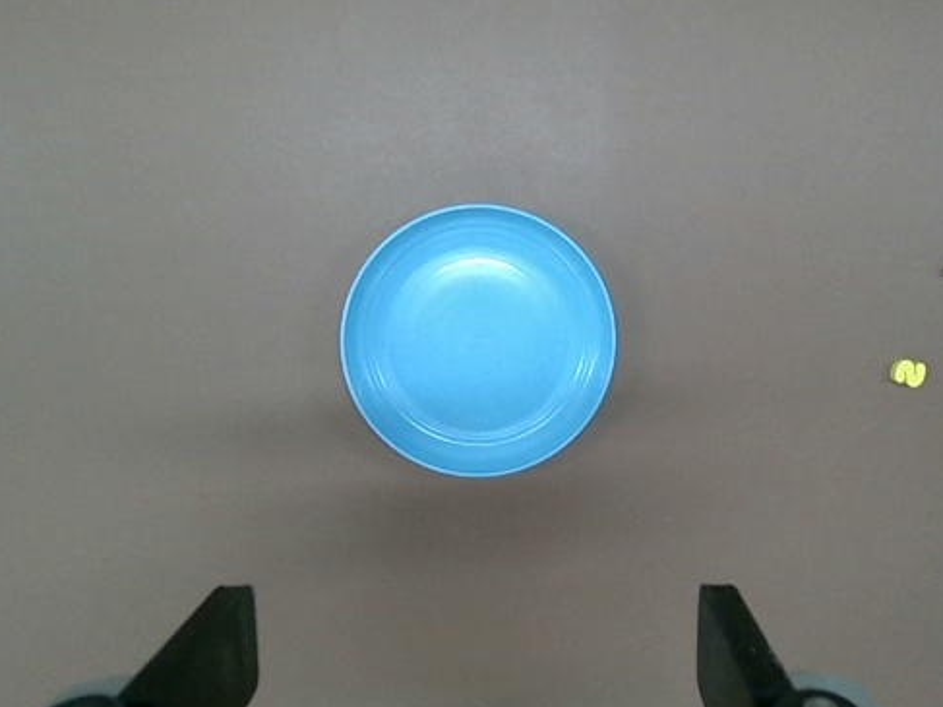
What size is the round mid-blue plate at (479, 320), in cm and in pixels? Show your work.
True size ≈ 19.6 cm
Edges: (341, 340), (614, 340)
Apparent size = 614 − 341 = 273 px
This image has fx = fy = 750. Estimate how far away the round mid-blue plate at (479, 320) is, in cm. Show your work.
Depth = focal length × true size ÷ apparent size = 750 × 19.6 ÷ 273 = 53.8 cm
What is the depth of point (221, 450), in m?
0.556
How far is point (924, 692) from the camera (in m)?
0.621
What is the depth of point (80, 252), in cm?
53.5
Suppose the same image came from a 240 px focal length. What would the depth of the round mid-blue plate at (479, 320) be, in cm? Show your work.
Depth = focal length × true size ÷ apparent size = 240 × 19.6 ÷ 273 = 17.2 cm
